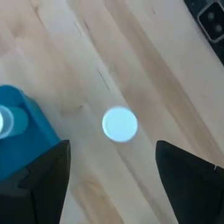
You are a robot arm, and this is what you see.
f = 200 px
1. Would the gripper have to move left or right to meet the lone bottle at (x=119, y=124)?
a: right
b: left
a
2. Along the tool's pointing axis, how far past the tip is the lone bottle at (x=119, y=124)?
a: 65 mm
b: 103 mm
b
